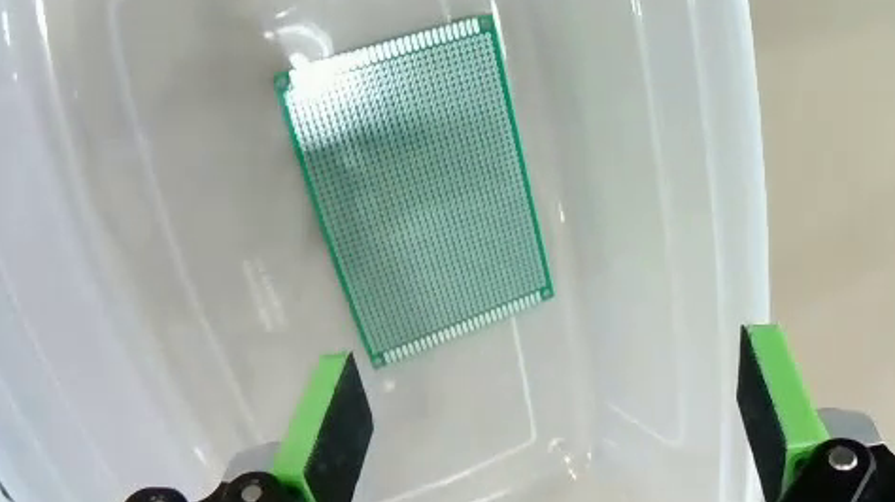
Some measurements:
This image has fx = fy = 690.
**To grasp the thin green board at (403, 127), what opening width is needed in inches?**
3.2 inches

